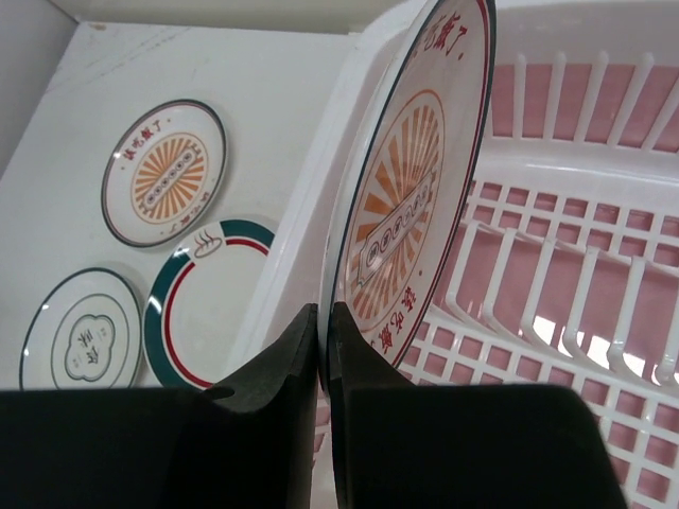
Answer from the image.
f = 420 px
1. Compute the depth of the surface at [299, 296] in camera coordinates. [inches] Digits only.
8.9
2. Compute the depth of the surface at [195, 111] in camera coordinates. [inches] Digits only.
18.7
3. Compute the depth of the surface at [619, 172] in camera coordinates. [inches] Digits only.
11.3
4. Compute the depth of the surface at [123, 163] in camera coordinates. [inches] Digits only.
19.7
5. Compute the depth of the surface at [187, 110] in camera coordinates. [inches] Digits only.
18.9
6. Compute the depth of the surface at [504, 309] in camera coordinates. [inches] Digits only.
11.4
